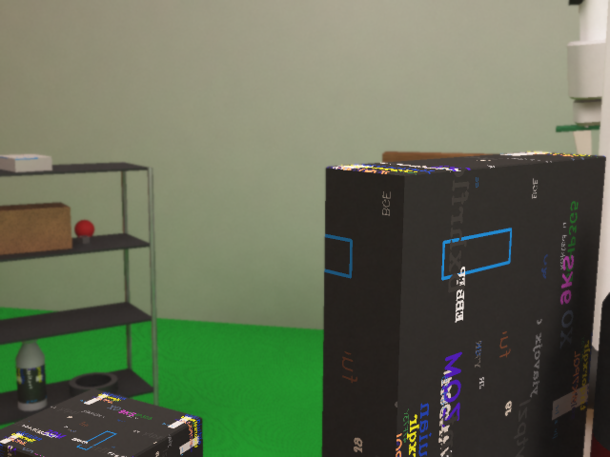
Input: Determine whether the spot at pixel 445,380 is positioned at a distance of less than 70 cm from the camera.
Output: yes
Input: From the camera, how far is the spot at pixel 582,428?
Output: 49.7 cm
Input: 30 cm — is the spot at pixel 328,426 closer than that to the camera?
Output: no
Input: dist the spot at pixel 587,445 to the spot at pixel 370,309?
Output: 37.4 cm
Input: Quick one: the spot at pixel 370,309 nearer the lens than the spot at pixel 578,449?
Output: yes
Input: What's the length of the vector from the spot at pixel 445,380 to the spot at pixel 578,449?
Output: 17.3 cm
Input: Compute the depth of the spot at pixel 105,379 in camera coordinates.
Output: 166.3 cm
